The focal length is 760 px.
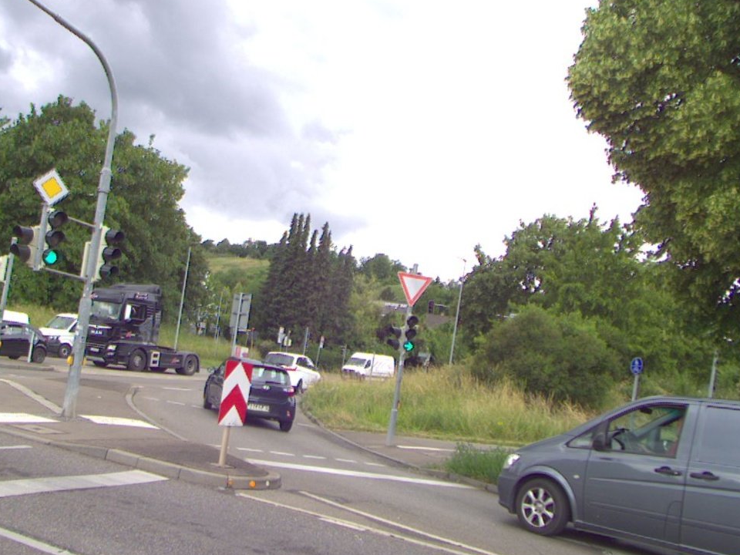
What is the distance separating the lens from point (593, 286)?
38.7 m

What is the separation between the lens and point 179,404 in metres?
19.2

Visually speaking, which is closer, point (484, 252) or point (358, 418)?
point (358, 418)

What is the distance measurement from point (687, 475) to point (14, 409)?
32.7 feet

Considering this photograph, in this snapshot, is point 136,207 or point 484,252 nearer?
point 484,252

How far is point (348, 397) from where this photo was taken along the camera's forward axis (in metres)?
25.4

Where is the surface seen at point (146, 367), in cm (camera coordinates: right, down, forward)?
(-1005, 385, 3310)

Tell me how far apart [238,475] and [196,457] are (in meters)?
0.98

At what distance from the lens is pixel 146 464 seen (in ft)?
27.5

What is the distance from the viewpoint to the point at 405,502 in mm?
9577

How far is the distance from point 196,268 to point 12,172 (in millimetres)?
19653

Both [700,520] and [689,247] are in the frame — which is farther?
[689,247]

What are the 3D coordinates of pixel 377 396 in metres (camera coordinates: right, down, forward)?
(0.20, 3.79, 25.14)

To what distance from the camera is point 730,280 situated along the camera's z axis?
12.0m

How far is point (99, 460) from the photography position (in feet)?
28.1

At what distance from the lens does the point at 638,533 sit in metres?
8.34

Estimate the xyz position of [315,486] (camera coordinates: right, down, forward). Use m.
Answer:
(-0.70, 2.56, 9.48)

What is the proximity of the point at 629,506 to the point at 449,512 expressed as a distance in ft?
7.02

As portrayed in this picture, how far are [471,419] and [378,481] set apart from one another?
11832 mm

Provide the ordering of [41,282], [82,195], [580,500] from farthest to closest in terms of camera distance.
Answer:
1. [82,195]
2. [41,282]
3. [580,500]

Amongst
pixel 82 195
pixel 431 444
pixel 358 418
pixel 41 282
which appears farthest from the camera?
pixel 82 195

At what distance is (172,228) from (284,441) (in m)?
51.4

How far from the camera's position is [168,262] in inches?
2413
